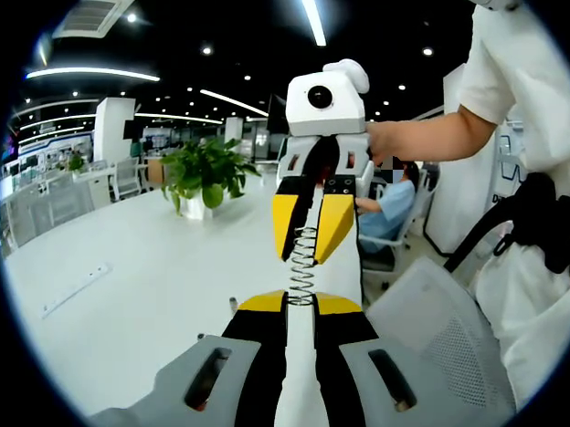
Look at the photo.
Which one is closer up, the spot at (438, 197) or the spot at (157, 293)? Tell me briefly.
Looks like the spot at (157, 293).

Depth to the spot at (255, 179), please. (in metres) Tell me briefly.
About 1.53 m from the camera.

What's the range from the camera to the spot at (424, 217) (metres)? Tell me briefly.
Around 2.83 m.

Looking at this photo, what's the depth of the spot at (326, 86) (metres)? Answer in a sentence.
The depth is 0.14 m.

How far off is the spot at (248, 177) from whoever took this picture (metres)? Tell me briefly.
Maybe 1.60 m.

